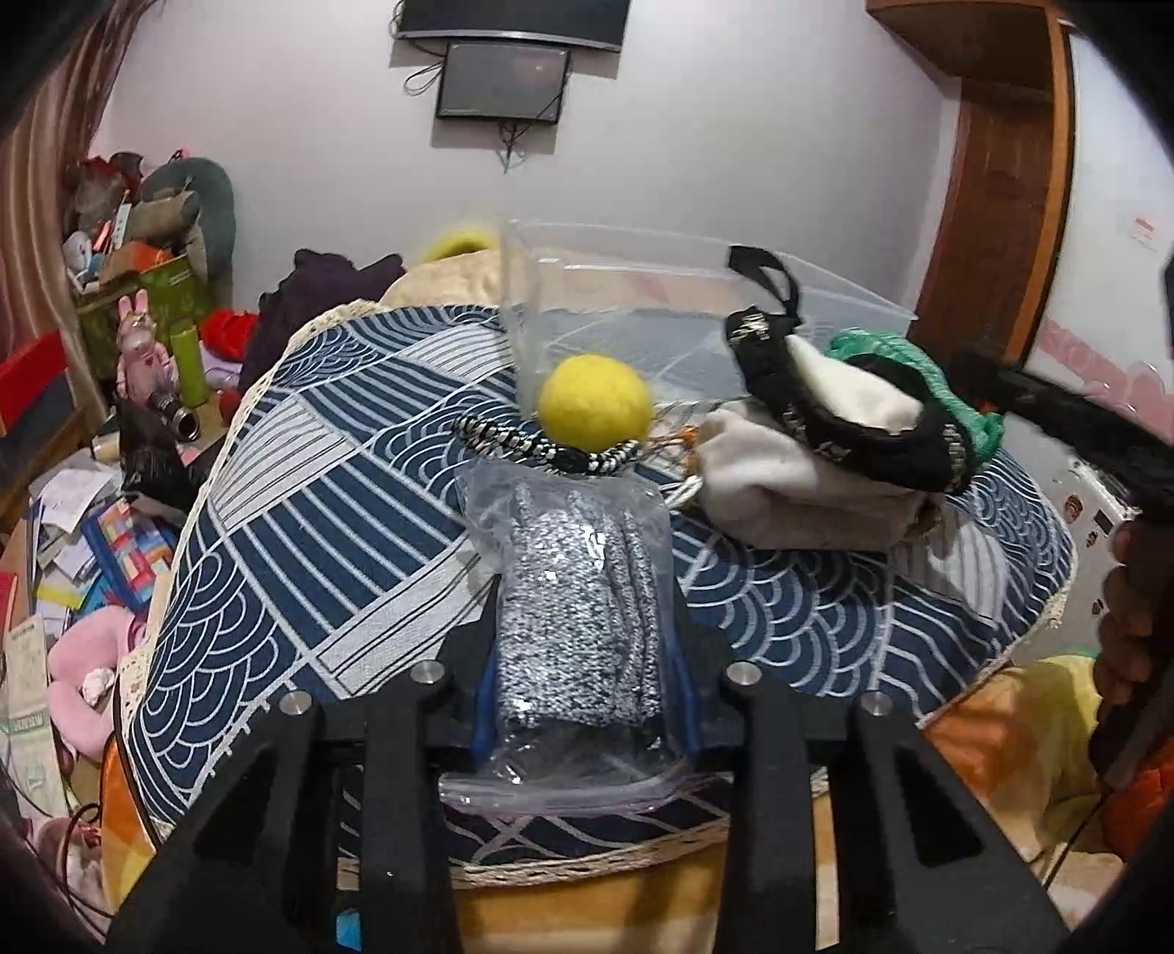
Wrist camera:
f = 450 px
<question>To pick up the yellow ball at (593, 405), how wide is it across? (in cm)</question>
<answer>4.6 centimeters</answer>
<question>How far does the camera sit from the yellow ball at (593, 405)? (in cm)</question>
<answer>17.0 centimeters</answer>
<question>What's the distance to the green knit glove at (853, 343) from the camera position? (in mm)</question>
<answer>191 millimeters</answer>
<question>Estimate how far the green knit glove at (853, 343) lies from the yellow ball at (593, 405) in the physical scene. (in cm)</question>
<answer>13.8 centimeters</answer>
